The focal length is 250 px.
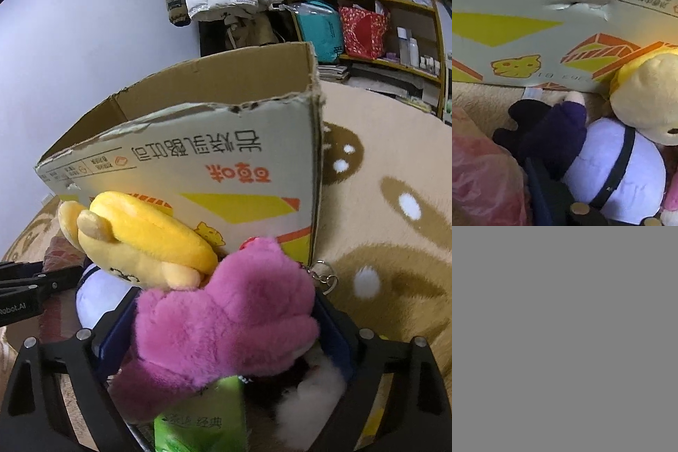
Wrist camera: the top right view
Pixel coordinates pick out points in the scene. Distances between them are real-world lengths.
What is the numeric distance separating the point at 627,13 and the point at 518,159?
8.9 cm

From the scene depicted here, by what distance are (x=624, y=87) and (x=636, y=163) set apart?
3.8cm

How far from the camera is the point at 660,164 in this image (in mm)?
133

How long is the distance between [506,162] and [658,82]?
71 mm

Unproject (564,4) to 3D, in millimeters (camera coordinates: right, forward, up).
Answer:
(2, 92, 42)

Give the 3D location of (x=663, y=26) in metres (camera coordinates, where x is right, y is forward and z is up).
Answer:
(0.049, 0.108, 0.038)

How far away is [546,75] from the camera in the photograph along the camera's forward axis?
150mm

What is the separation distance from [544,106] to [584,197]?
0.06 meters

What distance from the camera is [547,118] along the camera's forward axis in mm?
134

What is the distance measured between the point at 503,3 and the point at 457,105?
8.3cm

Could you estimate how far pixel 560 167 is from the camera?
12.7cm

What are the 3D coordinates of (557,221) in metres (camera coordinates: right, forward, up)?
(0.000, 0.079, -0.036)

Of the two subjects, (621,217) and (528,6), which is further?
(621,217)

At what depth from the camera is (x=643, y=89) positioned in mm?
109

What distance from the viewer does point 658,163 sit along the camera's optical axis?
0.434ft

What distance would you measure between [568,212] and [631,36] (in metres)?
0.08

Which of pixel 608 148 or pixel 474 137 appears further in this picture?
pixel 608 148

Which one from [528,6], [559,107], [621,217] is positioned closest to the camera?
[528,6]

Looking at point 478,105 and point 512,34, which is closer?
point 512,34

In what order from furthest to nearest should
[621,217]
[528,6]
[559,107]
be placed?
[559,107] → [621,217] → [528,6]

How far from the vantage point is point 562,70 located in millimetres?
144

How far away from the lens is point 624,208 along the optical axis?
116 millimetres

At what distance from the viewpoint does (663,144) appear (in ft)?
0.46
